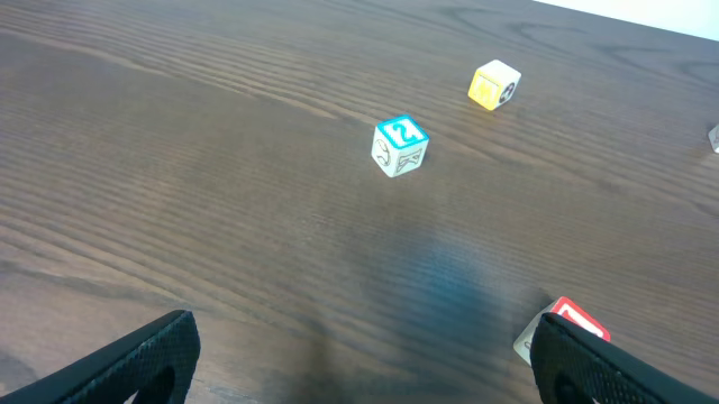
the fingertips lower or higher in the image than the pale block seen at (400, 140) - Lower.
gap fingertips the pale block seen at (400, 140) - 18.2 cm.
